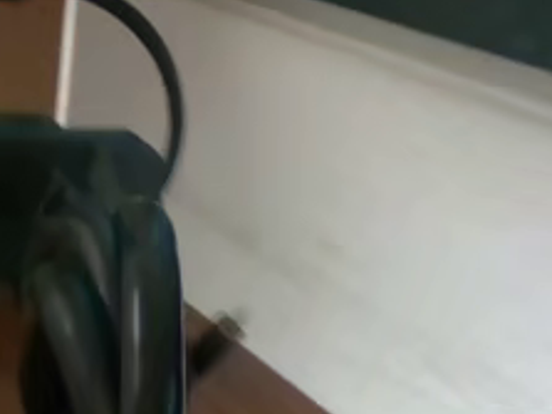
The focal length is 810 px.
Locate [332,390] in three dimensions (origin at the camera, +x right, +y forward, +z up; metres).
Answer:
(0.056, 0.856, -0.191)

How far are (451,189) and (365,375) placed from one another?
216 mm

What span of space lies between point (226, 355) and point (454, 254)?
298mm

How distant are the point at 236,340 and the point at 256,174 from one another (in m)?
0.201

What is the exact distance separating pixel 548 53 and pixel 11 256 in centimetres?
58.7

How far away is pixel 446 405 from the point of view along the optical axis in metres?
0.759

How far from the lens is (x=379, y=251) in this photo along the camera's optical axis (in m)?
0.785

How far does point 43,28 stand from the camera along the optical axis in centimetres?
106.6

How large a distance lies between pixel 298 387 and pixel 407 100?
1.119 ft

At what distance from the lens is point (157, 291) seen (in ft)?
0.267

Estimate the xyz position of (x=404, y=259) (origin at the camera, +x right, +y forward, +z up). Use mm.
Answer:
(115, 768, -48)

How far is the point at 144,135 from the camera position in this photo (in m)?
1.012

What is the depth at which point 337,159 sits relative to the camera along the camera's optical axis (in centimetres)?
80.6

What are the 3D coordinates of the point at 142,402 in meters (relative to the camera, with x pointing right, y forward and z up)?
(-0.013, 0.075, -0.018)

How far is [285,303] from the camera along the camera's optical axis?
884mm

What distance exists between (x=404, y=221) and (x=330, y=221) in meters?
0.089

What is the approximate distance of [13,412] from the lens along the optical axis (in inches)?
29.64

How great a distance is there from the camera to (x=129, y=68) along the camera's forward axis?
1014mm
